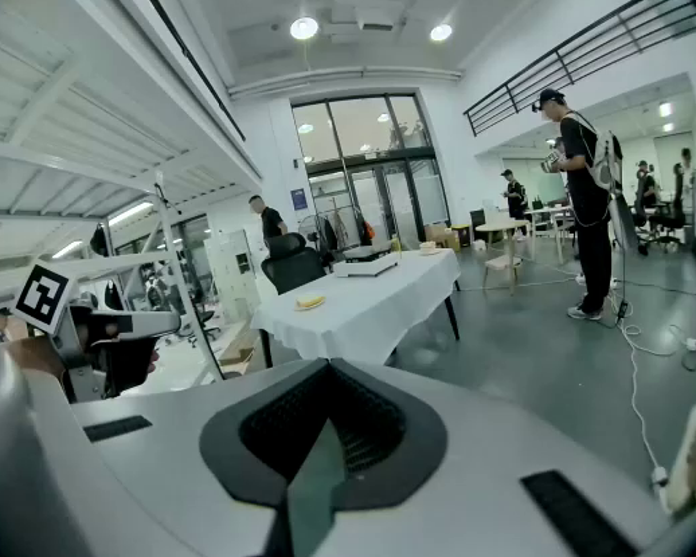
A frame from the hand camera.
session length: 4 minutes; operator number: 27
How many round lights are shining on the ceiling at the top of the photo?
Two
What is the distance between the camera and the spot located at <367, 263>? Use a full sentence.
The distance from the camera to the spot located at <367, 263> is 1.10 metres.
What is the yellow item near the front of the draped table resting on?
A white tablecloth
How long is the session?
The session is 4 minutes long.
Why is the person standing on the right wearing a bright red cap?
The cap that person is wearing is actually black, not red.
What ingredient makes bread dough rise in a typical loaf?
Yeast
